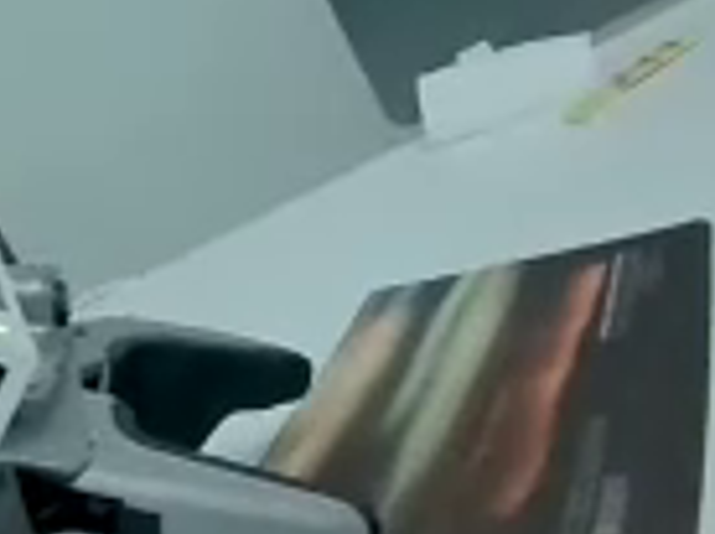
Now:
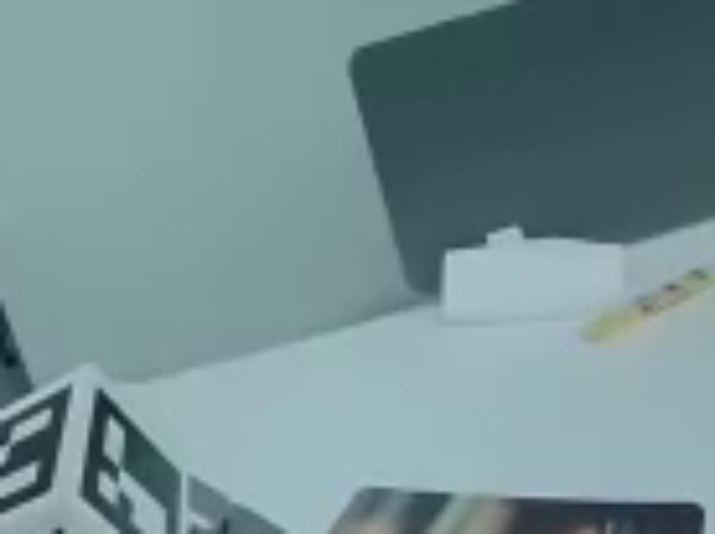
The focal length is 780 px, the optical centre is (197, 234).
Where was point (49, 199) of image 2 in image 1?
[31, 128]
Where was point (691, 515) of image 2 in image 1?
[698, 231]
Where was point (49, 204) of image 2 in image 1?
[32, 133]
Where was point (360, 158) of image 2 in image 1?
[313, 1]
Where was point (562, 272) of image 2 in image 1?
[535, 72]
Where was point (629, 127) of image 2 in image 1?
out of view
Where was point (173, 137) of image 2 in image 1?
[139, 41]
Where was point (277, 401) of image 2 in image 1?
[279, 250]
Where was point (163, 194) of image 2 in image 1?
[140, 99]
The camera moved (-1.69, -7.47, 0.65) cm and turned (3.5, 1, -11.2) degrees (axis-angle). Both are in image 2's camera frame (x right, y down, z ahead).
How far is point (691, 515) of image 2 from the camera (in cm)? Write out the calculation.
Same point in image 1: (698, 231)
Lens distortion: too large to triangulate
Estimated depth: about 34.9 cm
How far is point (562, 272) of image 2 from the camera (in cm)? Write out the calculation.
Same point in image 1: (535, 72)
Lens distortion: too large to triangulate
Estimated depth: about 62.5 cm
